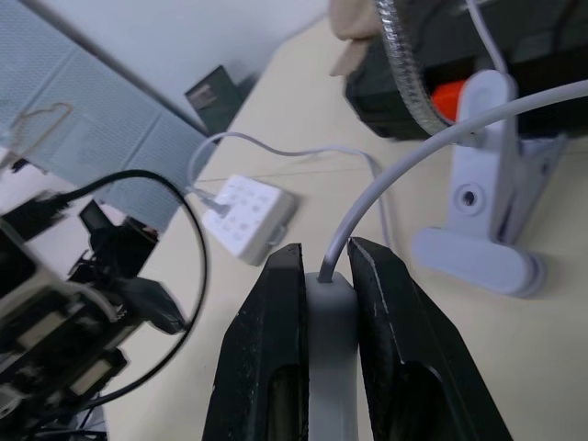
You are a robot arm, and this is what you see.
Who's farther from the camera here, the spot at pixel (319, 402) or the spot at pixel (232, 185)?
the spot at pixel (232, 185)
Estimate the camera's range to the spot at pixel (326, 329).
~0.082 m
Say the depth of the spot at pixel (412, 158).
~0.093 m
Can you estimate how far the spot at pixel (232, 185) is from the spot at pixel (326, 329)?
~0.418 m
Estimate depth: the spot at pixel (317, 366).
~0.083 m
Give the depth of the spot at pixel (364, 245) relative to the camera.
~0.092 m
I want to know how far the spot at pixel (288, 286) is from the camera.
~0.073 m
